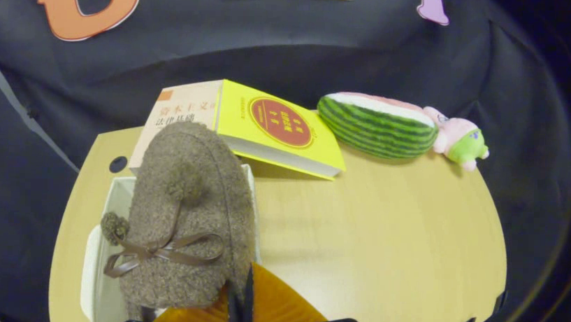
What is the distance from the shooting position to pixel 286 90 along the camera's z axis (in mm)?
666

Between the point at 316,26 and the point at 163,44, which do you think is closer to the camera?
the point at 163,44

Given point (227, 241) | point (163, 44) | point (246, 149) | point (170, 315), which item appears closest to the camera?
point (170, 315)

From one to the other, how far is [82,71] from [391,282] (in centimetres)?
94.4

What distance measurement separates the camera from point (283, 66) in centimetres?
59.9

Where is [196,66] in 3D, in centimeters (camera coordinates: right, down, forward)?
(-22.4, -30.0, 53.7)

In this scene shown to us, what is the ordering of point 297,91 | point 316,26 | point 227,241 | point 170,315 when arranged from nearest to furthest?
point 170,315
point 227,241
point 316,26
point 297,91

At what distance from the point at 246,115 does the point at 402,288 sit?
1.485 ft

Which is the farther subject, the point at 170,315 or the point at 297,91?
the point at 297,91

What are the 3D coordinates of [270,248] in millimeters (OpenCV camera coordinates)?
(-21, 168, 358)

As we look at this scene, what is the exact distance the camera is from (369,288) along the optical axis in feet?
1.03

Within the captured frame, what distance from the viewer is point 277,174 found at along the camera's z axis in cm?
47.6

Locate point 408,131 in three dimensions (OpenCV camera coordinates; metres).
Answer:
(0.260, -0.074, 0.429)

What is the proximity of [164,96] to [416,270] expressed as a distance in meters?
0.69

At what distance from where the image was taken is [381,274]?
333 mm

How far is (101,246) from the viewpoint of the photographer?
0.19 m

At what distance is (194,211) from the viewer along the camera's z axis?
0.355 ft

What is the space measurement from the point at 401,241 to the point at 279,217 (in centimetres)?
24.8

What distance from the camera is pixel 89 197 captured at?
0.40 meters

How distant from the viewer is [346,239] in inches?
14.99

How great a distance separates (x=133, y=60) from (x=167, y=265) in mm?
632

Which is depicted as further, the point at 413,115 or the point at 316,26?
the point at 316,26

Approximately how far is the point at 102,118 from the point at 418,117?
35.09 inches
